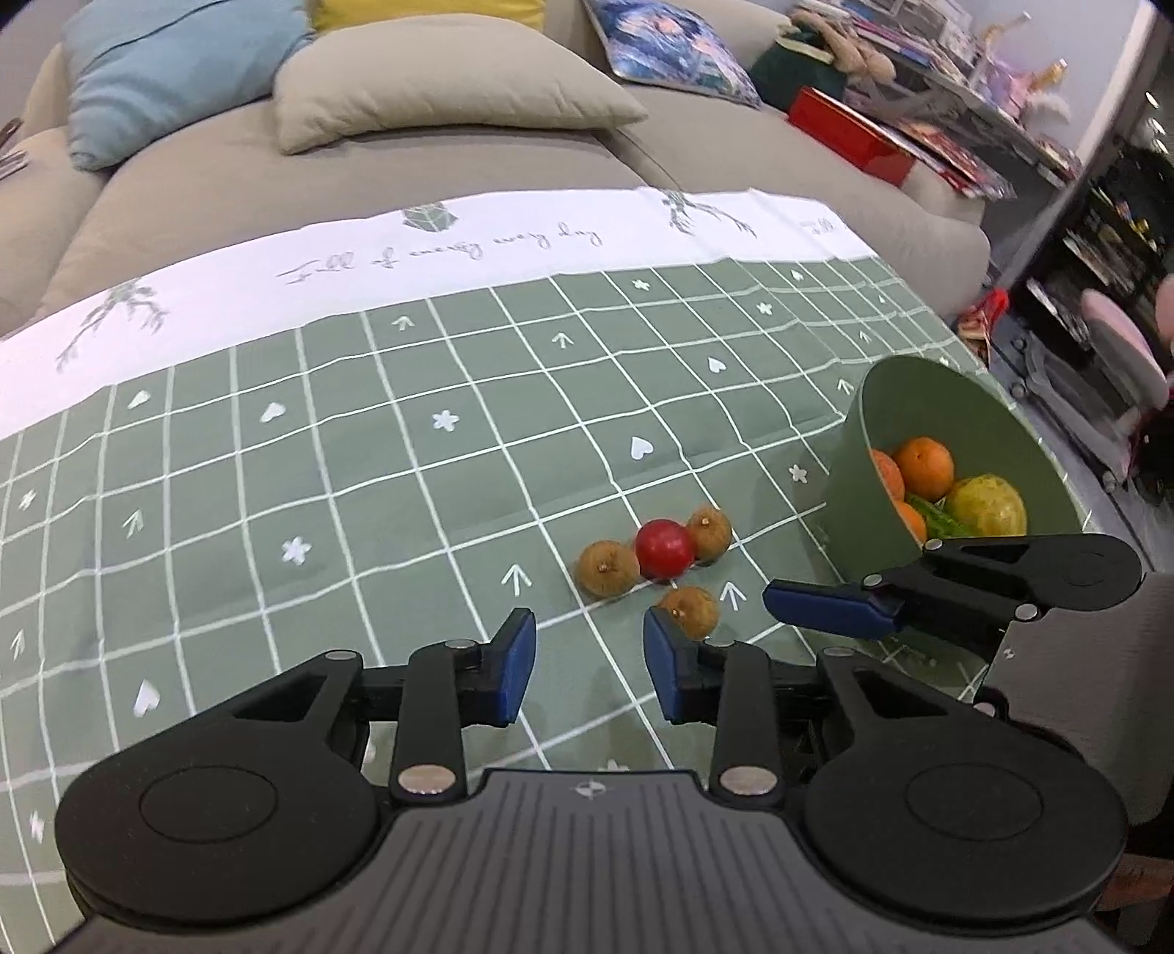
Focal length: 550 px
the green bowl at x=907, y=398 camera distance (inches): 12.2
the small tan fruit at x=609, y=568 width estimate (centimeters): 2.8
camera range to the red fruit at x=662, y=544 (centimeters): 25.3
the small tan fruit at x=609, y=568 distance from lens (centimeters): 23.7
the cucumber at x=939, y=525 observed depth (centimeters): 25.4
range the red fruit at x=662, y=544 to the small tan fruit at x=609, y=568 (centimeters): 3.1
